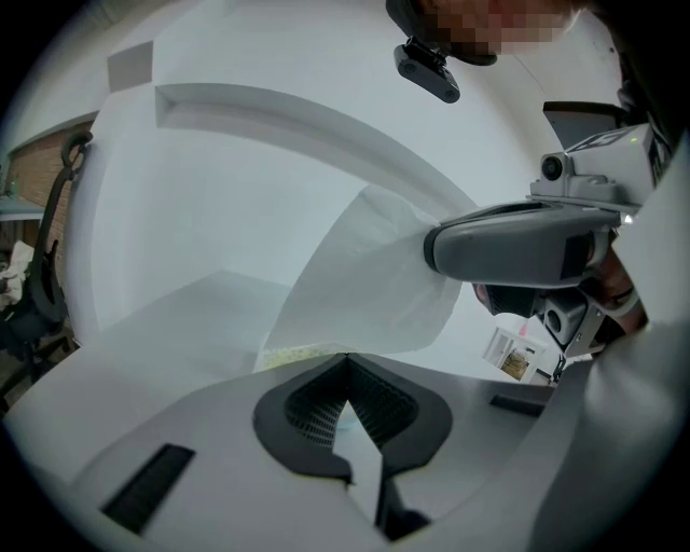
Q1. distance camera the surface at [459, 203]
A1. 850 mm

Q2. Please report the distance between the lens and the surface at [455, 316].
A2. 1120 mm

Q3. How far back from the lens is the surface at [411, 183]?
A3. 806 mm

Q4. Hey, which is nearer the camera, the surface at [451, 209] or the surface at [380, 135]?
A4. the surface at [380, 135]

